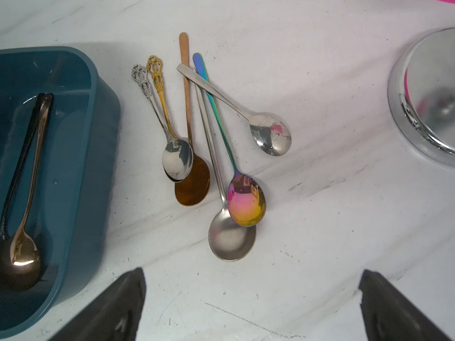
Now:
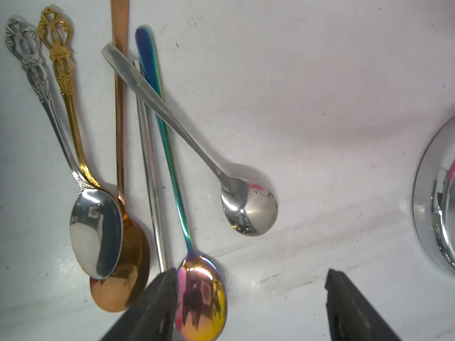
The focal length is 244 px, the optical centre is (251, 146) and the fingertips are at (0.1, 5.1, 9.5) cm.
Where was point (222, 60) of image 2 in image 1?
[240, 59]
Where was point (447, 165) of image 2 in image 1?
[403, 78]
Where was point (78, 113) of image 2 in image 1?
[165, 102]
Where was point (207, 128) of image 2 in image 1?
[236, 96]
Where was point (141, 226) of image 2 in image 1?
[204, 160]
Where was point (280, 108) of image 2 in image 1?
[279, 75]
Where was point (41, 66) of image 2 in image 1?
[148, 82]
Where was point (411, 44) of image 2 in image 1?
[354, 22]
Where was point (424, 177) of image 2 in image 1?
[392, 95]
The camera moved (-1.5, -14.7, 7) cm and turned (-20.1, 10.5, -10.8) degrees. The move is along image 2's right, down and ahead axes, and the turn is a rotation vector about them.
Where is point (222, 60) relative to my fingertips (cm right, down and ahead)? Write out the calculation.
In image 1: (240, 59)
Lens distortion: small
Corrected for the turn = (240, 59) rotated by (20.1, -10.5, 10.8) degrees = (217, -66)
Disparity in y = -66 - 60 = -126 px
Pixels from centre = -66 - 146 = -212 px
Depth = (focal length · move down - pixels from centre · move ahead) / disparity = (244 · (-14.7) - (-212) · 7) / (-126) = (-3586.8 - (-1484)) / (-126) = -2102.8 / (-126) = 16.7 cm
Right of the camera ≈ -2.0 cm
Down from the camera ≈ -5.5 cm
From the fingertips = (right, down, depth) - fingertips = (-2.0, -5.5, 16.7) - (0.1, 5.1, 9.5) = (-2.1, -10.6, 7.2) cm
Between the fingers? no
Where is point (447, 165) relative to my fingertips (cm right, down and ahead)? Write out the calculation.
In image 1: (403, 78)
Lens distortion: small
Corrected for the turn = (403, 78) rotated by (20.1, -10.5, 10.8) degrees = (382, 14)
Disparity in y = 14 - 165 = -151 px
Pixels from centre = 14 - 146 = -132 px
Depth = (focal length · move down - pixels from centre · move ahead) / disparity = (244 · (-14.7) - (-132) · 7) / (-151) = (-3586.8 - (-924)) / (-151) = -2662.8 / (-151) = 17.6 cm
Right of the camera = (x - centre x) · depth / focal length = (447 - 251) · 17.6 / 244 = 14.1 cm
Down from the camera = (y - centre y) · depth / focal length = (165 - 146) · 17.6 / 244 = 1.4 cm
From the fingertips = (right, down, depth) - fingertips = (14.1, 1.4, 17.6) - (0.1, 5.1, 9.5) = (14.0, -3.7, 8.1) cm
Between the fingers? no
